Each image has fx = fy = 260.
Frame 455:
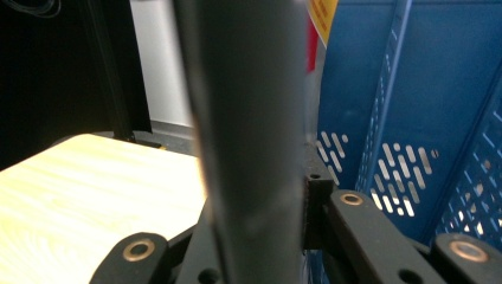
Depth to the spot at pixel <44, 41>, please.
1.25 meters
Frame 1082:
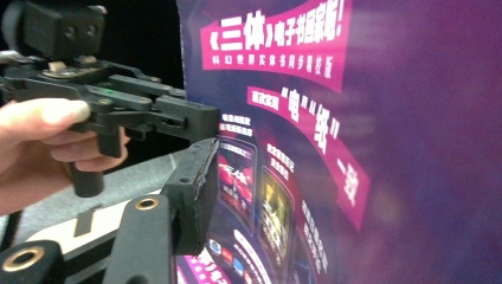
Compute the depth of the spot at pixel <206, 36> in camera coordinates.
0.16 meters
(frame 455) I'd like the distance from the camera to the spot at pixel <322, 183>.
0.08 meters
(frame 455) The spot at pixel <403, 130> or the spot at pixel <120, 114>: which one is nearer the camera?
the spot at pixel <403, 130>
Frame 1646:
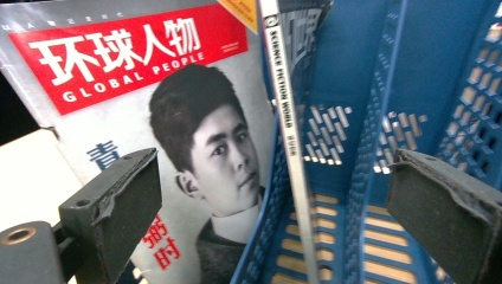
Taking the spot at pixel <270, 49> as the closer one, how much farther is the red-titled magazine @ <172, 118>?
0.09 meters
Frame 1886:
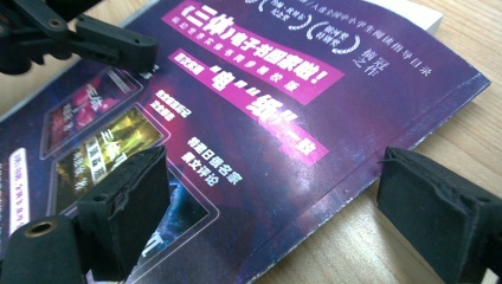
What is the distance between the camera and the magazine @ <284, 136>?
0.10 meters
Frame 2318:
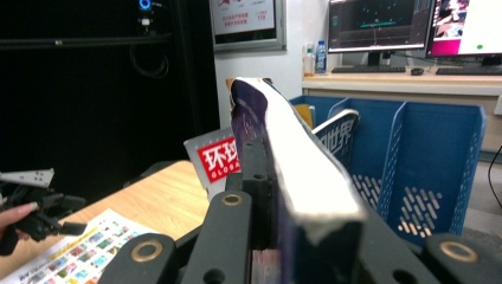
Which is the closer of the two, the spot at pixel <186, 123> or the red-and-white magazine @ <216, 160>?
the red-and-white magazine @ <216, 160>
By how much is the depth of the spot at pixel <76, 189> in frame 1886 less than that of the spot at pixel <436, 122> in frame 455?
0.10 meters
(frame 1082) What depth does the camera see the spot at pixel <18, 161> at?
0.18 meters
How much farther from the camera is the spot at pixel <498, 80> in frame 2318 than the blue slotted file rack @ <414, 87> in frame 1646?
0.85 meters
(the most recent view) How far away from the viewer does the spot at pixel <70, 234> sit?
0.49 meters
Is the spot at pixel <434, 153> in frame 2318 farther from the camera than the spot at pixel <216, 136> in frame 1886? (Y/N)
Y
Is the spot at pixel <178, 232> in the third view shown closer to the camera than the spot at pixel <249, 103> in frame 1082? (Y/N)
N
